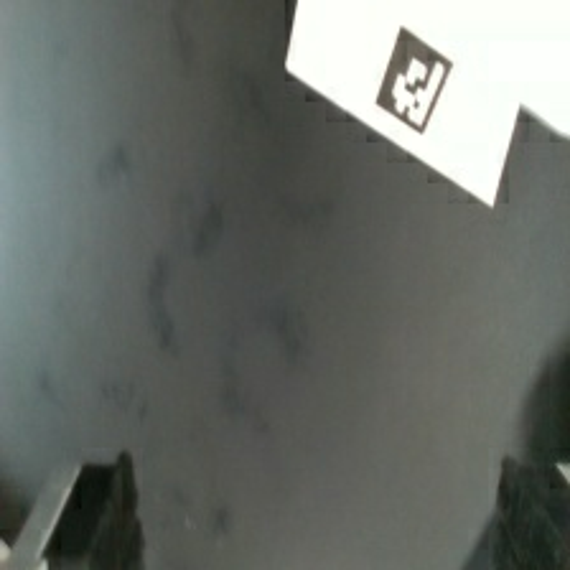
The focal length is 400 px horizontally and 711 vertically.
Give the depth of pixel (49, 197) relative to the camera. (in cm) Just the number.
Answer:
16.2
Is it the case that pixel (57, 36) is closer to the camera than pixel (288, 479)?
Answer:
yep
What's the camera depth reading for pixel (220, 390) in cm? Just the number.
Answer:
17.6
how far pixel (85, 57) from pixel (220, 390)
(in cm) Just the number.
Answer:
9.2
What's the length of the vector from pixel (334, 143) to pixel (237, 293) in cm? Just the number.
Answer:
5.3
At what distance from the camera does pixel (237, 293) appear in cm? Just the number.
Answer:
17.0
